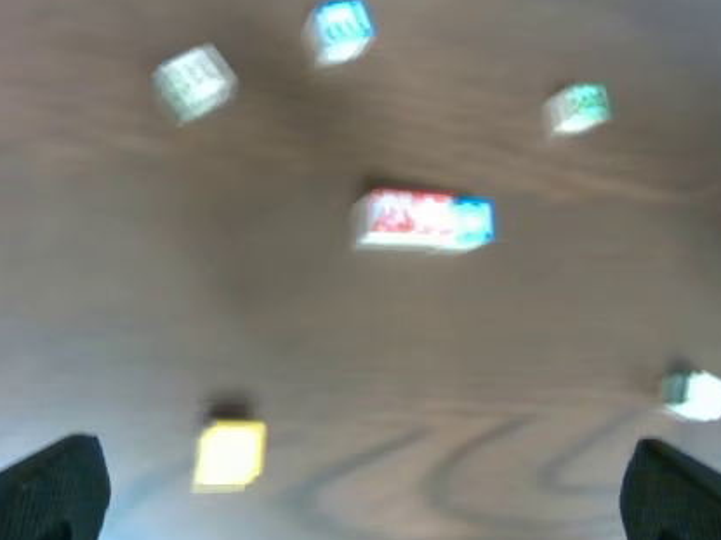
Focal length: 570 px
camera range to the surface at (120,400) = 33.4 cm
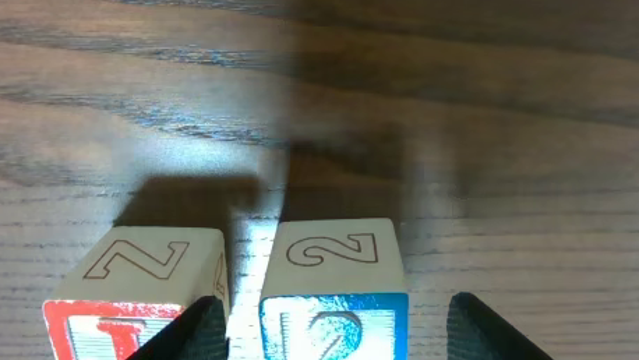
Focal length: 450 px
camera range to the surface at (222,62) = 10.1 cm
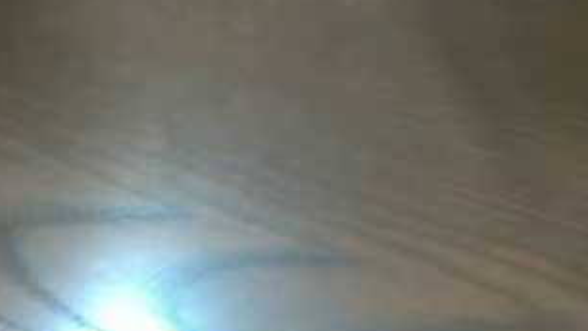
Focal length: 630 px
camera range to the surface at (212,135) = 31.7 cm
